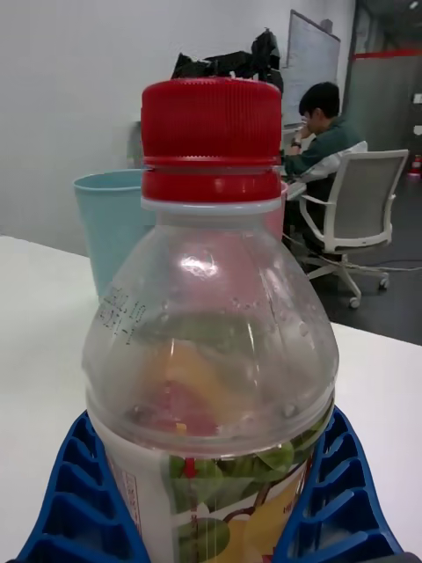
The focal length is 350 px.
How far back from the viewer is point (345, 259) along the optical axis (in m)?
2.360

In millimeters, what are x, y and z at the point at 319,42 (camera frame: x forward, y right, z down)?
(3496, 1153, -2479)

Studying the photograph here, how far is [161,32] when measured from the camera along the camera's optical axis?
2033 mm

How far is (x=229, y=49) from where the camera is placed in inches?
105.82

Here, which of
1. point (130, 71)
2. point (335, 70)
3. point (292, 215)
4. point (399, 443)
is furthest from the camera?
point (335, 70)

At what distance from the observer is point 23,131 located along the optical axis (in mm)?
1472

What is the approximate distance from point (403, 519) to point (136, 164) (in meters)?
2.114

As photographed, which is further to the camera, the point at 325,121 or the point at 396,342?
the point at 325,121

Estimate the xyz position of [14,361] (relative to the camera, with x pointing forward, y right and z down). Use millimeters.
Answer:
(491, -277, 110)

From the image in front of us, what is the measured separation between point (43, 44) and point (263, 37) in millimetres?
1142

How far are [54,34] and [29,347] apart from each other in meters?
1.590

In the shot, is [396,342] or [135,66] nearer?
[396,342]

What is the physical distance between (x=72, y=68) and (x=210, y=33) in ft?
4.342

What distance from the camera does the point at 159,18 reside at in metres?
1.997

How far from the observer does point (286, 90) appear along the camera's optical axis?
307.2 cm

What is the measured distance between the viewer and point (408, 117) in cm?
568.3

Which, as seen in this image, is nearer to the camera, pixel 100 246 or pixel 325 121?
pixel 100 246

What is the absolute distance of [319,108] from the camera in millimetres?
2086

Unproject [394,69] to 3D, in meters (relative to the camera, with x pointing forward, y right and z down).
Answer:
(5.565, 3.054, -3.514)

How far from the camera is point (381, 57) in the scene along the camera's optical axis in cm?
558.2

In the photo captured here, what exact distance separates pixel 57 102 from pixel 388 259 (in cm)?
257.6

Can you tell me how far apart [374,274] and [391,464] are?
225.7 centimetres

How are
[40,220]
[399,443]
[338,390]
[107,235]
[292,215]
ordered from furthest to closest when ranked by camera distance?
[292,215] → [40,220] → [107,235] → [338,390] → [399,443]
